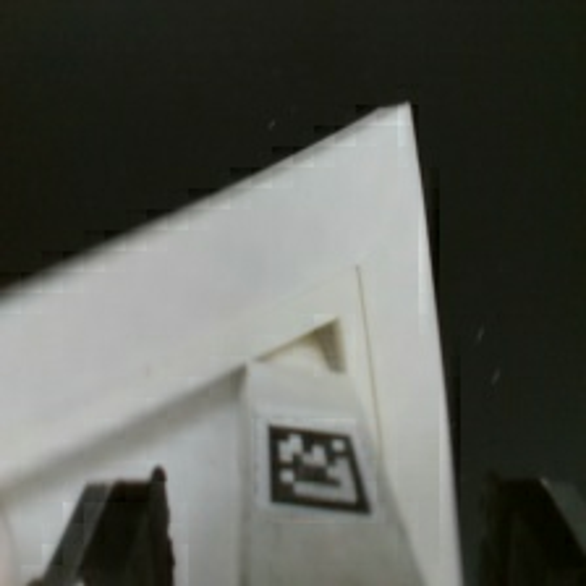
is the camera less than 30 centimetres away from the point at x=545, y=105
yes
Camera distance of the point at x=571, y=119? (in cm) Reply in plain English.
It's roughly 15.1 centimetres from the lens.
Which sits in front relative to the camera, the point at x=69, y=396 or the point at x=553, y=58? Reply in plain English.
Closer: the point at x=69, y=396
What's the camera depth reading for the point at x=336, y=187? (in cm) Reply in plain English.
Around 11.7 centimetres.
How far back from the lens is the point at x=466, y=205? (in cm) Reply in plain English.
Looks like 15.1 centimetres.
Is it more than 30 centimetres from the camera to the point at x=401, y=503?
no
Distance of the point at x=69, y=396 relative to the point at x=545, y=105? (in cm) Reply in plain English.
Estimated: 16.6 centimetres.
